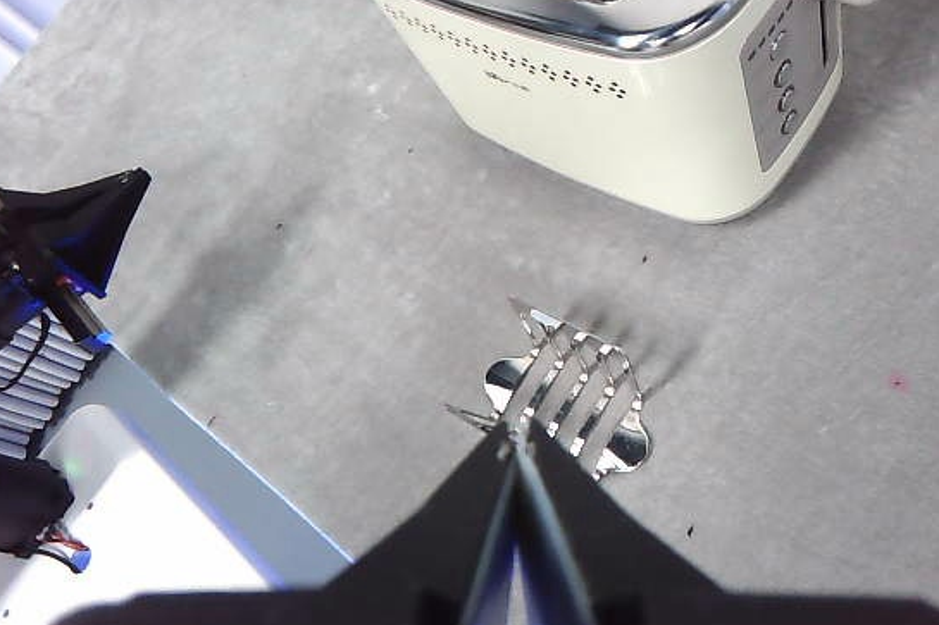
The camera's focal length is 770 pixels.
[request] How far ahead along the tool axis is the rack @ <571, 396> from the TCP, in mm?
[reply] Counting only the direction the gripper points, the rack @ <571, 396> is ahead of the jaw tips by 305 mm.
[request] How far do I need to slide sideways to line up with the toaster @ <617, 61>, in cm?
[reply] Taken left-right from the claw, the toaster @ <617, 61> is located 4.2 cm right.
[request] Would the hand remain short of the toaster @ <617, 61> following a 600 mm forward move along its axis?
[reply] nope
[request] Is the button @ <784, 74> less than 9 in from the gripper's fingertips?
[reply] nope
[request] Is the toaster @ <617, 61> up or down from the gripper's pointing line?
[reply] In the end effector's frame, the vertical direction toward the toaster @ <617, 61> is up.
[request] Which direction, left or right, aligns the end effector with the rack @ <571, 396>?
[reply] With the gripper as reference, the rack @ <571, 396> sits to the right.
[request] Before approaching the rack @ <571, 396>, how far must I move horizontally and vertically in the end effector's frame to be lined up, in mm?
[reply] In the gripper frame, pointing the fingers straight at the rack @ <571, 396> calls for a shift of 31 mm right and 156 mm down.
